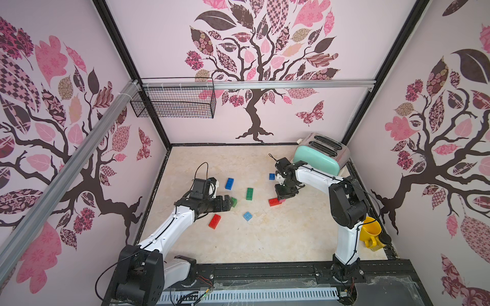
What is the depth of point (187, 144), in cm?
127.8
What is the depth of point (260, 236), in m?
0.86
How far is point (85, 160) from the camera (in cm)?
59.8
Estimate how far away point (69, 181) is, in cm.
54.4
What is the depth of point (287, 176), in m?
0.74
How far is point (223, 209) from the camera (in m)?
0.76
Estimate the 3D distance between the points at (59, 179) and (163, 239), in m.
0.36
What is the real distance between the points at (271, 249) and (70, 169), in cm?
78.0
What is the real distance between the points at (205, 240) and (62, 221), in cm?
49.7
